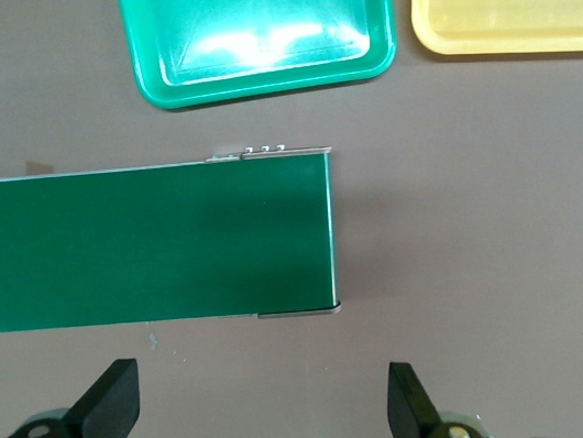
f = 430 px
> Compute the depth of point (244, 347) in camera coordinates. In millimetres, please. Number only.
502
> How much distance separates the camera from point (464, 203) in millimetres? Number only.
461
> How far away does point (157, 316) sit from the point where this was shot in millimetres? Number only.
413
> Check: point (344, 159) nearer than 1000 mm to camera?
Yes.
